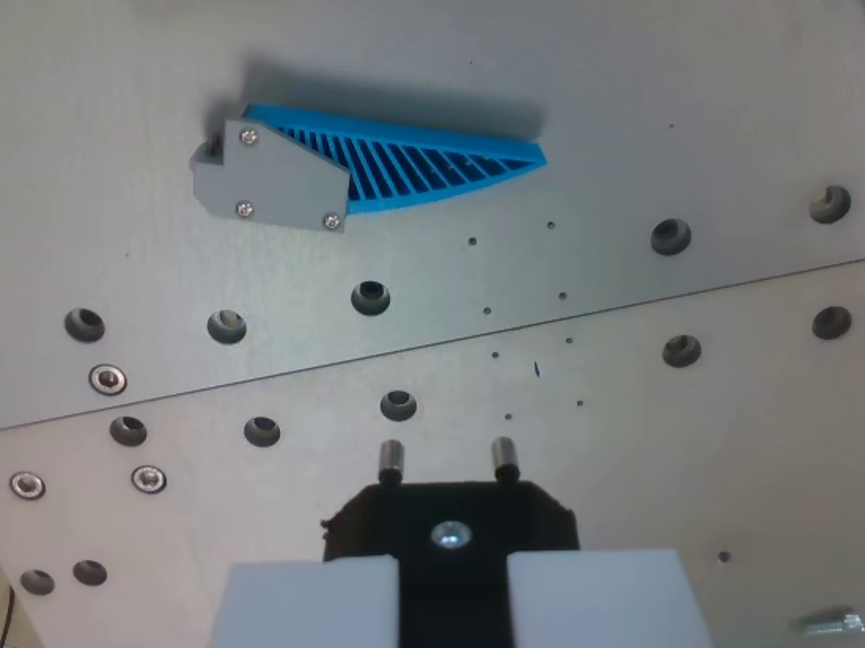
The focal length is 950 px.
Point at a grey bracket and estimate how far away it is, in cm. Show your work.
Position in the image: (266, 181)
Endpoints: (190, 162), (347, 185)
Size in the image = sqrt((347 - 190)**2 + (185 - 162)**2) = 159 px
True size ~ 6.2 cm
Depth = focal length * true size / size in the image = 950 * 6.2 / 159 = 37.0 cm
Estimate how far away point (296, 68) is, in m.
0.400
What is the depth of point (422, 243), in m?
0.438
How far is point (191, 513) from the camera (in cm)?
50.6
